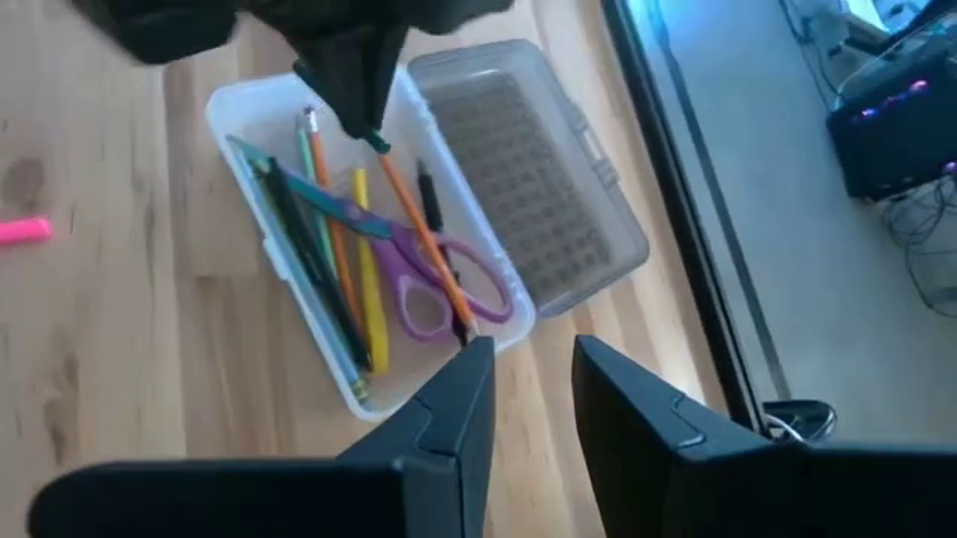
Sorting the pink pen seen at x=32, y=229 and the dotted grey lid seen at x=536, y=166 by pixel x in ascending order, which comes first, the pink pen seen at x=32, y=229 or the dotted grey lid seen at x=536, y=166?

the pink pen

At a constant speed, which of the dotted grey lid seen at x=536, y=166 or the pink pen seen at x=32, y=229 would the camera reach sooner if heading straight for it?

the pink pen

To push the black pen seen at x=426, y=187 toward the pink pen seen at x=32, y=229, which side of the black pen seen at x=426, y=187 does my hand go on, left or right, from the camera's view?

right

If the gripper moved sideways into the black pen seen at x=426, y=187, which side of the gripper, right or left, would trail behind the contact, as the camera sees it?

right

